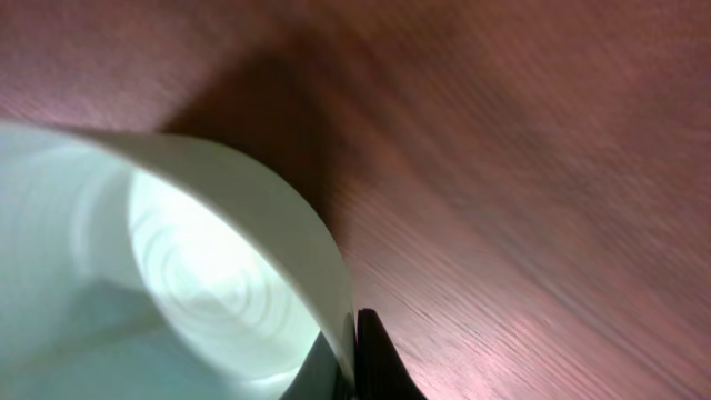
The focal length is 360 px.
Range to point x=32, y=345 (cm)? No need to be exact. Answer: 11 cm.
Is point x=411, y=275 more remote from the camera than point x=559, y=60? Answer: Yes.
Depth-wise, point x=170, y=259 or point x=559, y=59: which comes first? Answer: Point x=559, y=59.
